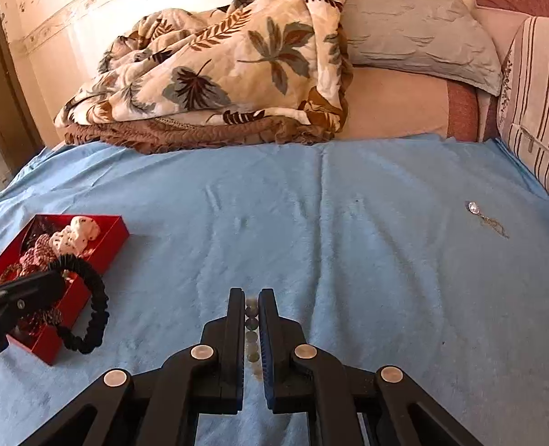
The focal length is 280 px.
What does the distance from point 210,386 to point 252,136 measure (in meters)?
0.55

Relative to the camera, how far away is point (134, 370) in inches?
8.64

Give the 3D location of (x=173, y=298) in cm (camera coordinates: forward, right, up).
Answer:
(29.2, -11.2, -8.5)

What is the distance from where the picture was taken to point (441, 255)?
293 millimetres

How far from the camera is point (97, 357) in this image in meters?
0.23

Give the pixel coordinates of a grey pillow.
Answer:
(414,32)

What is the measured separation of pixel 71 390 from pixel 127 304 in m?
0.13

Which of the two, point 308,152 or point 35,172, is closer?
point 308,152

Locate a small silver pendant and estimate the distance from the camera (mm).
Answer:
[474, 209], 340 mm

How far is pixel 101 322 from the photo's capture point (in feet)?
0.43

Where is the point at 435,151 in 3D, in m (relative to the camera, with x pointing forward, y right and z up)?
(0.476, 0.322, 0.140)

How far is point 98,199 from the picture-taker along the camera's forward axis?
18.47 inches

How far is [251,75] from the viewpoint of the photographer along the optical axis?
1.569ft

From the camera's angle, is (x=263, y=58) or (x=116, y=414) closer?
(x=116, y=414)

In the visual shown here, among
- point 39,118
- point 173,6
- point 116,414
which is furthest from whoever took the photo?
point 39,118

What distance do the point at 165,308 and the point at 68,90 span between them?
3.980 feet

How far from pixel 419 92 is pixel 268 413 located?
616mm

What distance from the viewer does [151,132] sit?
0.59 m

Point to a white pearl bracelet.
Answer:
[250, 325]

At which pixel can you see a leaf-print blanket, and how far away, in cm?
(224, 68), 47.5 cm

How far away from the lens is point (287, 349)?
0.08 metres
